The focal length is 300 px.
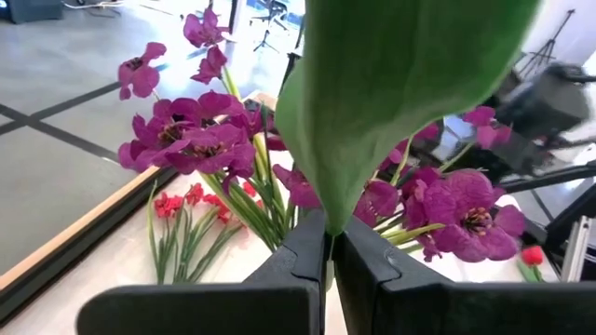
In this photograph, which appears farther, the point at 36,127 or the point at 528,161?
the point at 36,127

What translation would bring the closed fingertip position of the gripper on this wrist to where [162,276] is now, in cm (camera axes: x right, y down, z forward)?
(-16.9, 10.3, 23.5)

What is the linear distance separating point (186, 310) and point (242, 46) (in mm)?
4017

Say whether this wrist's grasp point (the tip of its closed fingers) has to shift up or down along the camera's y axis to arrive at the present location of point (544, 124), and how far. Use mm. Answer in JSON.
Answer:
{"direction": "up", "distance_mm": 66}

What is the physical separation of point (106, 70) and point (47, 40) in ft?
1.891

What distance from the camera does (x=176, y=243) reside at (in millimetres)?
382

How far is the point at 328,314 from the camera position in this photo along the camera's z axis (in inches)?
14.98

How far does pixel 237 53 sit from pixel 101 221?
11.165 ft

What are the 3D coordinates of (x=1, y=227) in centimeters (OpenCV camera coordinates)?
(-115.7, 22.0, 115.4)

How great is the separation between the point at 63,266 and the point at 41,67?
97.50 inches

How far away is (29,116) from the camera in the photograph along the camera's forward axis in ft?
5.464

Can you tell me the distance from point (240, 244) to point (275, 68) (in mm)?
3247

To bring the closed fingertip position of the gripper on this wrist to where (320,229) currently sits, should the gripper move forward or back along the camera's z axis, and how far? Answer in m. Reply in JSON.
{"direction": "back", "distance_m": 0.024}

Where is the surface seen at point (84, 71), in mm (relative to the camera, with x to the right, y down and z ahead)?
(-1596, -732, 2196)

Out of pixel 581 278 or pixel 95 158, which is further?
pixel 95 158

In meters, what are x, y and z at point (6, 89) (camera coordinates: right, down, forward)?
(-1.750, -0.481, 1.779)

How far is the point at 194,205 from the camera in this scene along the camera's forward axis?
43.5 cm

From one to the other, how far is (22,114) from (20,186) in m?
0.599

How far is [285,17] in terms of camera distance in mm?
3708

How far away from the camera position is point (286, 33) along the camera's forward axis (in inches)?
147.83

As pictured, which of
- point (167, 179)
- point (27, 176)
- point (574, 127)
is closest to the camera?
point (574, 127)

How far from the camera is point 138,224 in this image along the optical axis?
0.392 meters

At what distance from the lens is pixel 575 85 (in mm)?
305

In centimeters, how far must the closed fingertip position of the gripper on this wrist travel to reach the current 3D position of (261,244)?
34.2

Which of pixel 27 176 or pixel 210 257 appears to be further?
pixel 27 176

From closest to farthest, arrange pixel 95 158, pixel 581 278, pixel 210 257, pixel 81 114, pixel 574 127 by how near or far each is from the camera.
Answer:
pixel 574 127, pixel 210 257, pixel 581 278, pixel 95 158, pixel 81 114

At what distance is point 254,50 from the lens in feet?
12.036
